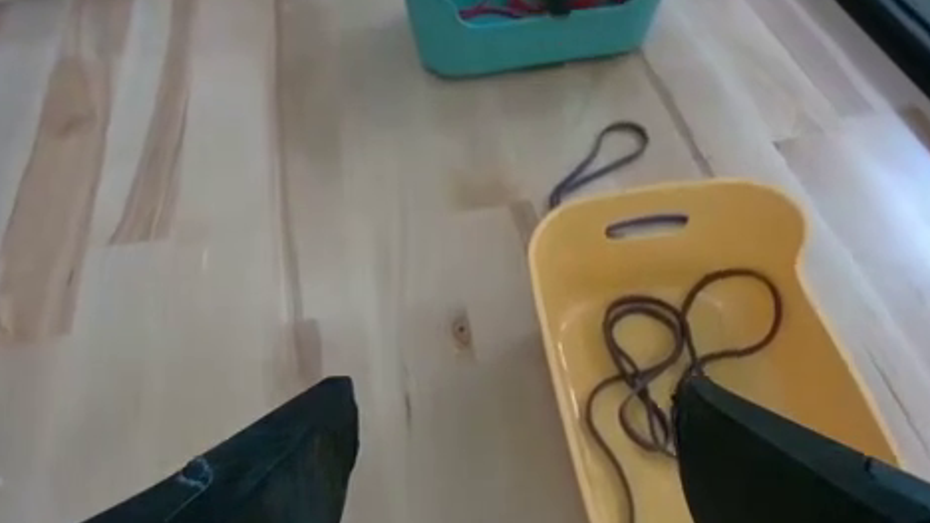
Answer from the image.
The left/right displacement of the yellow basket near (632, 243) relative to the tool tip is 5.5 centimeters to the right.
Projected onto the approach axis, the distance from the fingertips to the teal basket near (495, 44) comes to 28.4 centimeters.
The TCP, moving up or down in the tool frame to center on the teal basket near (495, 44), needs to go 6.1 centimeters up.
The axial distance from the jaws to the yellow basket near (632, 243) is 15.0 centimeters.
